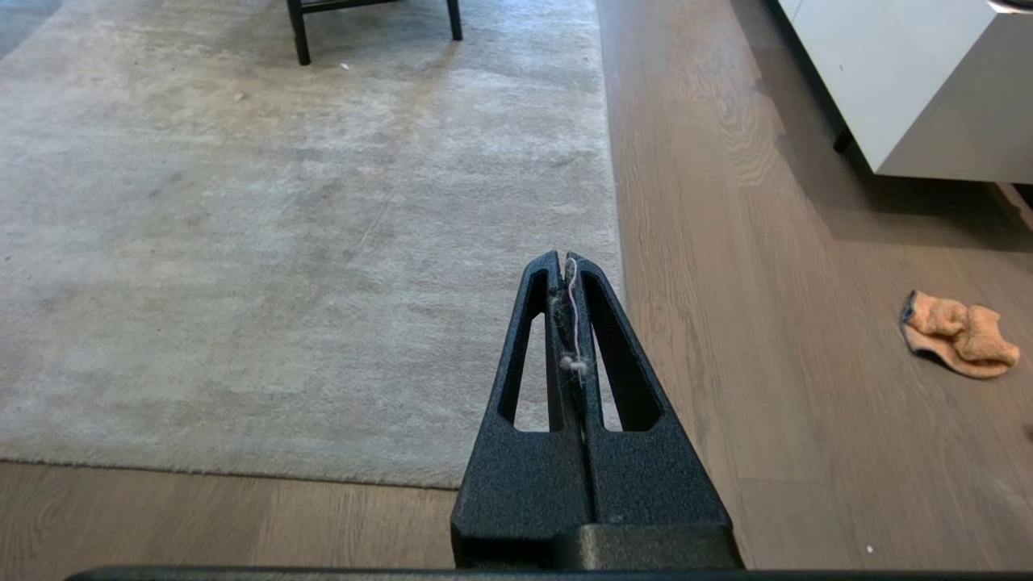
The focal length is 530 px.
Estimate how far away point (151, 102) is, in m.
1.178
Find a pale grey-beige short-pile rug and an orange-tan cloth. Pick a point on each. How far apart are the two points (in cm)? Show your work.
Pale grey-beige short-pile rug: pixel (278, 219), depth ≈ 99.1 cm
Orange-tan cloth: pixel (948, 329), depth ≈ 88.5 cm
Offset across the image ≈ 119.9 cm
Depth offset = 99.1 − 88.5 = 10.6 cm
Total distance = √(offset across the image² + depth offset²) = √(119.9² + 10.6²) = 120.4 cm
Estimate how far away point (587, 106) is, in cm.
126.5
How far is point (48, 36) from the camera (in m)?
1.314
